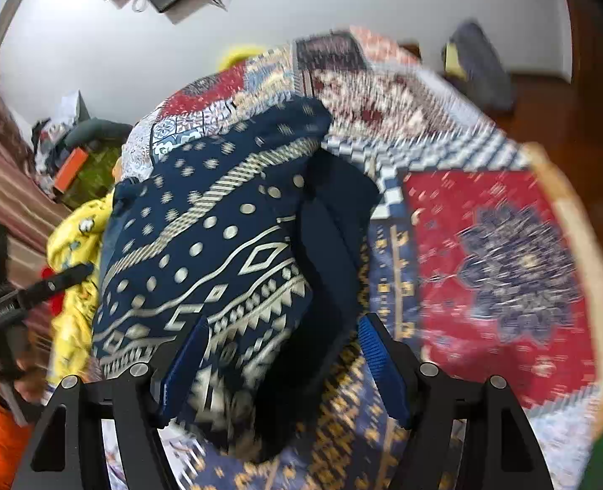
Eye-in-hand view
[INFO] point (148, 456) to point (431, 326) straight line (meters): 0.168
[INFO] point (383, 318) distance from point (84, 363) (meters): 0.584
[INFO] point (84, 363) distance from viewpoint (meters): 0.358
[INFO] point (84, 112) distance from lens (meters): 1.097
